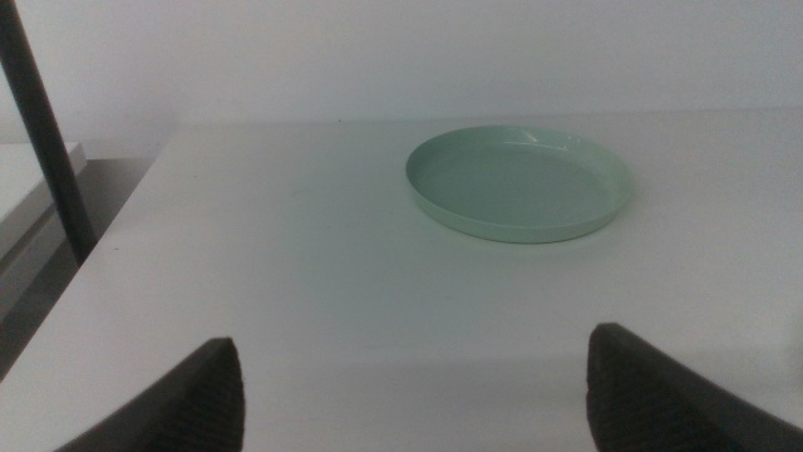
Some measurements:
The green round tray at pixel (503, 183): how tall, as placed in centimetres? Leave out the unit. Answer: 1.8
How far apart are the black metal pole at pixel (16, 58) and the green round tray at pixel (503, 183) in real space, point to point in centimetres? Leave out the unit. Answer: 36.7
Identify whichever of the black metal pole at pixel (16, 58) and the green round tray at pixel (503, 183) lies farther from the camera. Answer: green round tray
